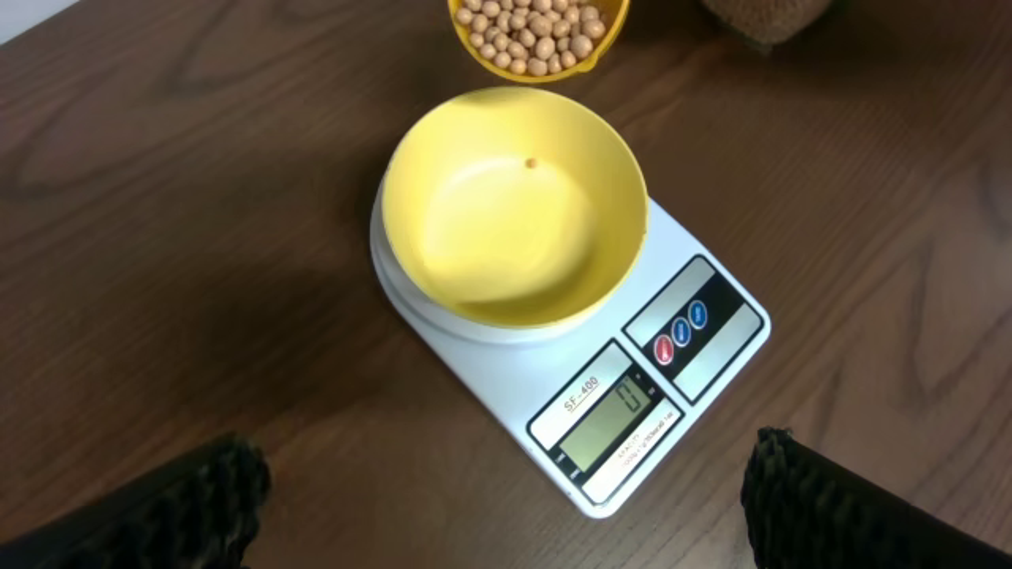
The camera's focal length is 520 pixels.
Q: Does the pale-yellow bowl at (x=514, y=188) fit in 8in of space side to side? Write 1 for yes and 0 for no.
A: 1
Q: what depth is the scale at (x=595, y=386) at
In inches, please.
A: 10.6in.
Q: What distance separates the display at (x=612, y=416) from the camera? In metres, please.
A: Roughly 0.265m.
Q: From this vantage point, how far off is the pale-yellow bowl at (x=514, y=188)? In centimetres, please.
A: About 28.3cm.
